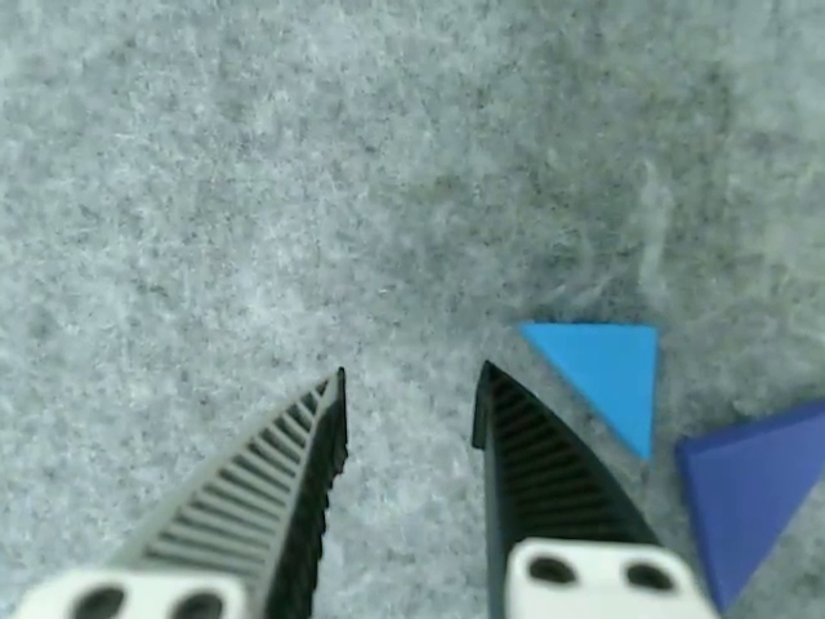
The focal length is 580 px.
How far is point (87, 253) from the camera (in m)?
0.141
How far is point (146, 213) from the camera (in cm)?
14.0
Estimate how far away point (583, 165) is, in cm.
14.1
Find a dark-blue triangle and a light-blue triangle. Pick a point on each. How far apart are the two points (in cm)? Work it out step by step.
Dark-blue triangle: at (748, 485), depth ≈ 14.3 cm
Light-blue triangle: at (601, 368), depth ≈ 14.0 cm
Difference across the image ≈ 4.7 cm
Depth difference = 14.3 - 14.0 = 0.3 cm
Total distance = √(difference across the image² + depth difference²) = √(4.7² + 0.3²) = 4.7 cm
